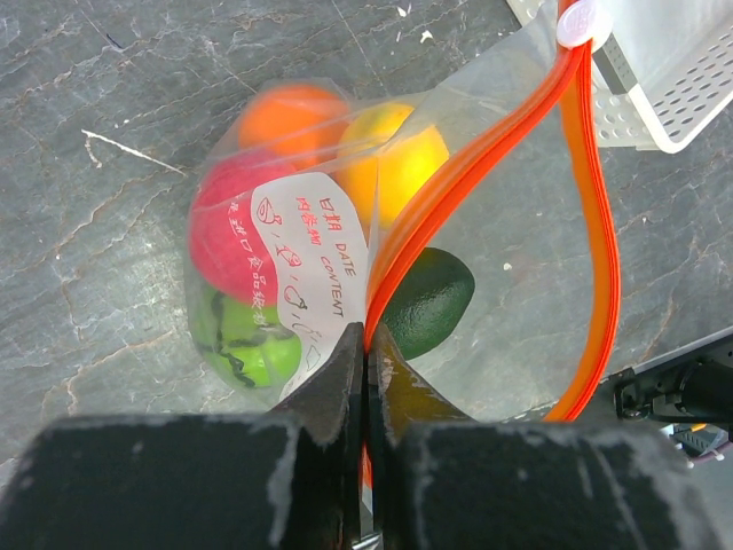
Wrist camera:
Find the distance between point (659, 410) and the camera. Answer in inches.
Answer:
Somewhere near 18.7in.
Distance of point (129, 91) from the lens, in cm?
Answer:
Around 29.5cm.
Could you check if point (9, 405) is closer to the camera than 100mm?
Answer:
No
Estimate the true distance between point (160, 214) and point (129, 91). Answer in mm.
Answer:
83mm
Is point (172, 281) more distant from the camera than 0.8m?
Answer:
No
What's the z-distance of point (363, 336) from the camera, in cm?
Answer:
That's 13.0cm.
